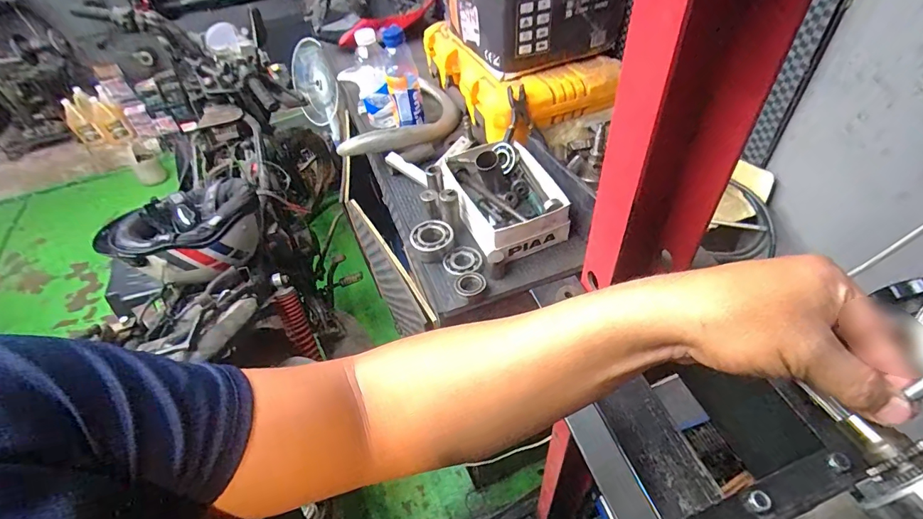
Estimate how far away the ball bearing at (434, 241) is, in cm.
69.6
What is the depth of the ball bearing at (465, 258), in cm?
67.7
